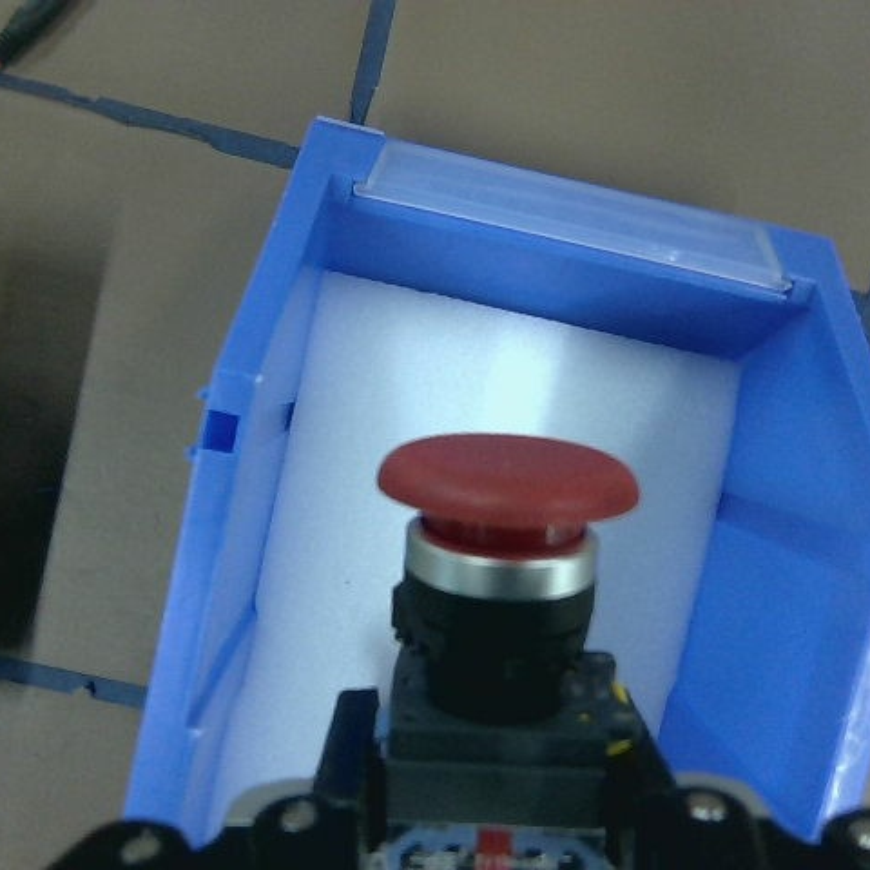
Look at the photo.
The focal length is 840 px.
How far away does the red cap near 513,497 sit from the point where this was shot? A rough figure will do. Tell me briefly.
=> From the lens, the red cap near 513,497 is about 13cm away.
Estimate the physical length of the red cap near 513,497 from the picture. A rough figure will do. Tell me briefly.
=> In real life, the red cap near 513,497 is about 4cm long.
